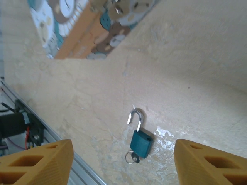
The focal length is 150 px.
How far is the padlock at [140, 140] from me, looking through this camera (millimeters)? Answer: The camera is separated from the padlock at [140, 140] by 174 mm.
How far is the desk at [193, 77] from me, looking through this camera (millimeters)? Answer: The camera is separated from the desk at [193, 77] by 139 mm.
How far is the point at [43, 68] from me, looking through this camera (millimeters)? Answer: The camera is separated from the point at [43, 68] by 345 mm.
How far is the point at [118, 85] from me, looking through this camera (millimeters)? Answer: The camera is separated from the point at [118, 85] by 200 mm.
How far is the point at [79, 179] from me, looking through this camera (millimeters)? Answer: The camera is separated from the point at [79, 179] by 296 mm.
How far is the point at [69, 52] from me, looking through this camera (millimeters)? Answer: The camera is separated from the point at [69, 52] by 160 mm.
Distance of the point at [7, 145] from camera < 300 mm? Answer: nope
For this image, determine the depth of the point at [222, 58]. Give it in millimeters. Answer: The depth of the point at [222, 58] is 122 mm.
